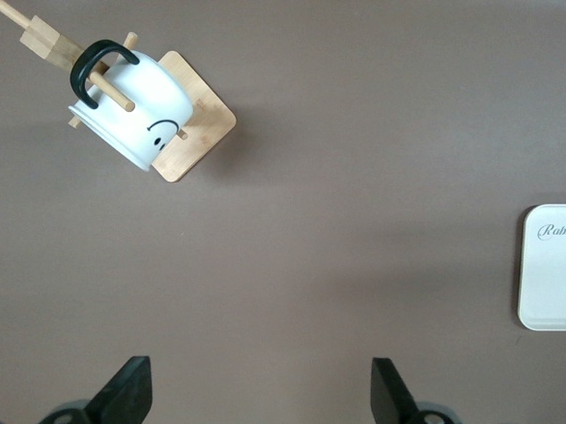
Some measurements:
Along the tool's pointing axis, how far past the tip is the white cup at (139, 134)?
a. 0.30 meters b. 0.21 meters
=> b
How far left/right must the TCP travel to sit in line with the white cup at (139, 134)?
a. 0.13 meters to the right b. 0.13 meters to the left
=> b
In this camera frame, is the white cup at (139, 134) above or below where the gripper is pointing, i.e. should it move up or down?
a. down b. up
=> b
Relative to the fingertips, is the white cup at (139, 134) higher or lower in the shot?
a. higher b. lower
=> a
